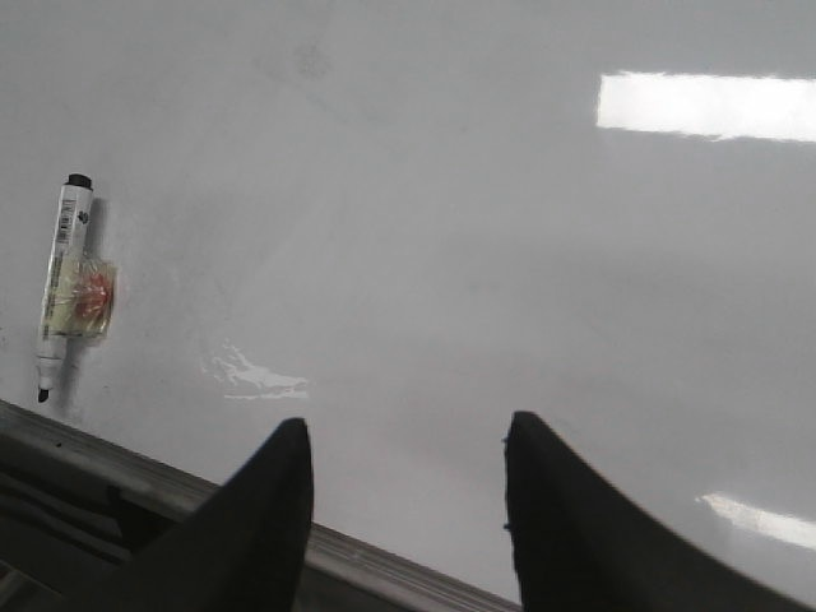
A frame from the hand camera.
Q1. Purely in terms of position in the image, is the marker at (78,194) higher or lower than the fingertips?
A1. In the image, the marker at (78,194) appears higher than the fingertips.

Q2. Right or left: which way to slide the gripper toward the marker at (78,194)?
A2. Hmm, left.

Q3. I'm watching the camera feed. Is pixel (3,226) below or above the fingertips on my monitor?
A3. In the camera image, pixel (3,226) is above the fingertips.

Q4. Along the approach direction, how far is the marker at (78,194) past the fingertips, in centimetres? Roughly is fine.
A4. Approx. 27 cm.

